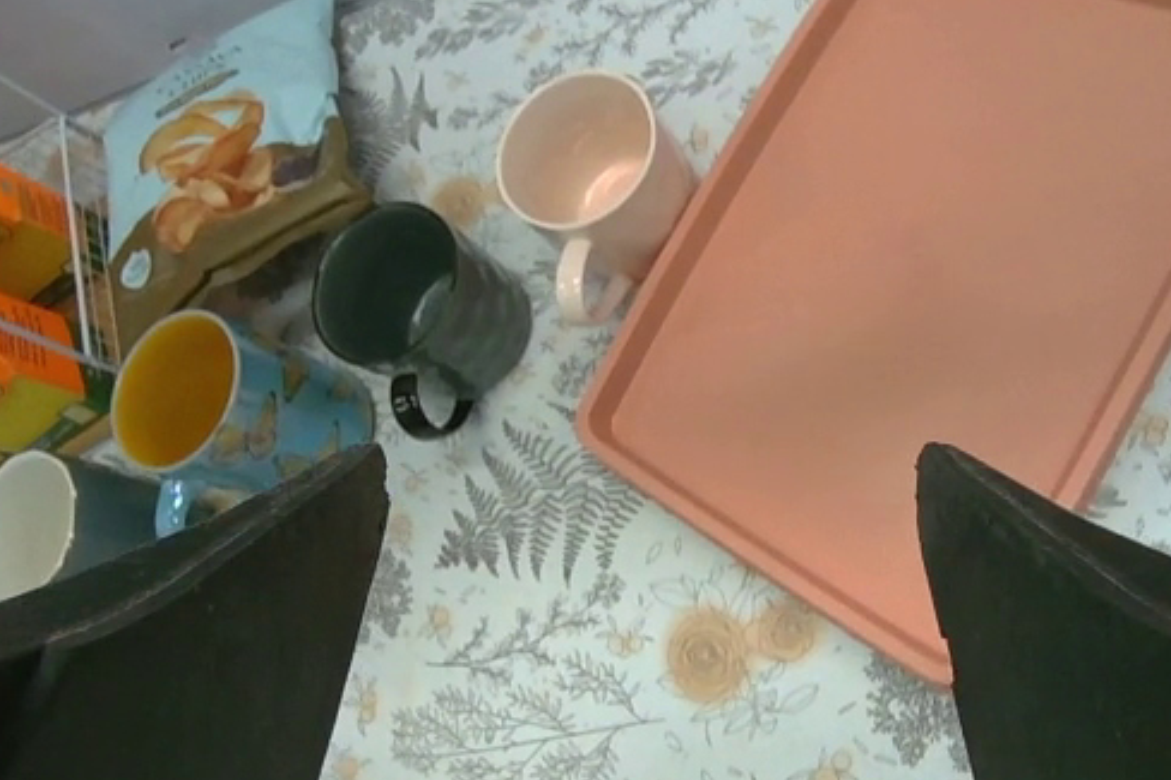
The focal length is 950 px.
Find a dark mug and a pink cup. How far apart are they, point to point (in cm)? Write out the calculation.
Dark mug: at (411, 301), depth ~ 54.2 cm
Pink cup: at (593, 169), depth ~ 52.3 cm
Gap across the image ~ 12.8 cm
Depth gap = 54.2 - 52.3 = 1.9 cm
Total distance = sqrt(gap across the image**2 + depth gap**2) = sqrt(12.8**2 + 1.9**2) = 12.9 cm
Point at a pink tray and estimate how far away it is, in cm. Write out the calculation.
Pixel: (951, 238)
Edge pixels: (741, 122), (1157, 362)
Span in the image = sqrt((1157 - 741)**2 + (362 - 122)**2) = 480 px
True span ~ 23.4 cm
Depth = focal length * true span / span in the image = 950 * 23.4 / 480 = 46.3 cm
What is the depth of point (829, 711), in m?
0.432
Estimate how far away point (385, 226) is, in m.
0.504
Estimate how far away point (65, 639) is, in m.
0.074
